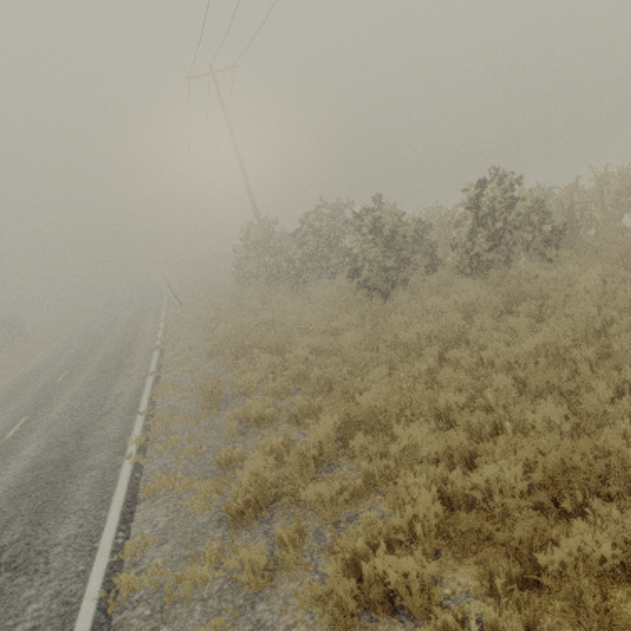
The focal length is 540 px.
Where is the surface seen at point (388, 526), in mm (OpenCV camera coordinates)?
(727, 2005, 5638)

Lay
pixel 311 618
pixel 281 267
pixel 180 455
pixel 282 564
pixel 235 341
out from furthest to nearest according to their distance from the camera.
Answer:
pixel 281 267 > pixel 235 341 > pixel 180 455 > pixel 282 564 > pixel 311 618

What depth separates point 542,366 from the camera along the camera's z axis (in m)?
7.49

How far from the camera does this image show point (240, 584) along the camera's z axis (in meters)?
6.14

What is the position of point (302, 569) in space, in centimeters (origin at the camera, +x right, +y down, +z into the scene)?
(-11, 253, 598)

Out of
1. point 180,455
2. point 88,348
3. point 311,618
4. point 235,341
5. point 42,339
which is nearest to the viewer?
point 311,618

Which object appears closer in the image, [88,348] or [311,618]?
[311,618]

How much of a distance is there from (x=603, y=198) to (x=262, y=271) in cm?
1550

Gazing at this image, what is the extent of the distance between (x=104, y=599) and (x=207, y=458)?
123 inches

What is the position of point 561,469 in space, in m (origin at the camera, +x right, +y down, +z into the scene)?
(2.35, 1.42, 5.34)

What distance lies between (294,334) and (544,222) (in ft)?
24.0

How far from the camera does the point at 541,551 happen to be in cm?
474

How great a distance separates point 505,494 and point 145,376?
1307 cm

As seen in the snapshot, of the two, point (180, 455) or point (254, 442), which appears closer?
point (254, 442)

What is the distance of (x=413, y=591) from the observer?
472 cm

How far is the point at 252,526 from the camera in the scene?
709 cm

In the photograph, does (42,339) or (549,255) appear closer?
(549,255)

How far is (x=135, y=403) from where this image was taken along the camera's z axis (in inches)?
555

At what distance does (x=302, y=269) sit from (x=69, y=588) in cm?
1579

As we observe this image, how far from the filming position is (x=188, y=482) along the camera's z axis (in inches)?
348
